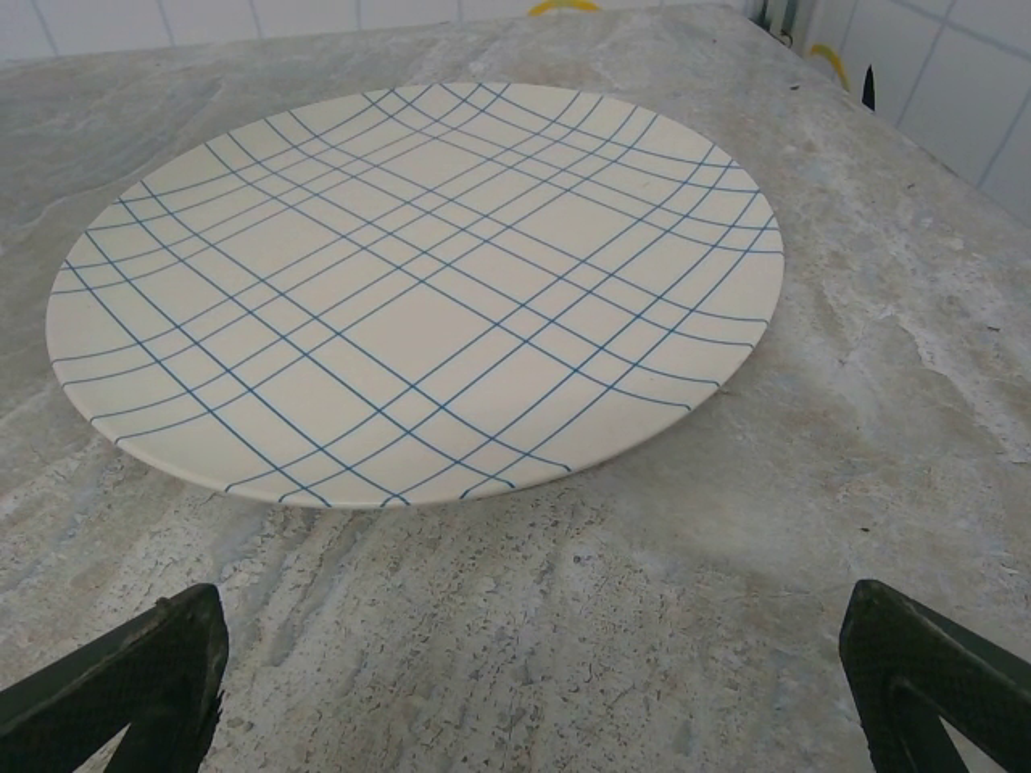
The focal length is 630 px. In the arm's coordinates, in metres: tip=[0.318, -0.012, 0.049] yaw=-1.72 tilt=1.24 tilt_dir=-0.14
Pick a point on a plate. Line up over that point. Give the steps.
Plate: pixel (442, 290)
Going straight down, the gripper lands at: (540, 712)
Offset right in the image ≈ -0.031 m
Offset up in the image ≈ 0.132 m
Image right, in the arm's axes = (cos(yaw), sin(yaw)) = (cos(-1.72), sin(-1.72)) = (-0.149, -0.989)
Image up, in the arm's axes = (-sin(yaw), cos(yaw)) = (0.989, -0.149)
Move = offset right × image right + offset up × image up = -0.031 × (-0.149, -0.989) + 0.132 × (0.989, -0.149) = (0.135, 0.011) m
Target = tip + move = (0.318, -0.012) + (0.135, 0.011) = (0.453, -0.001) m
Length of the move = √(0.135² + 0.011²) = 0.135 m
Lined up before moving (within 0.02 m)? 0.135 ≥ 0.02, so no
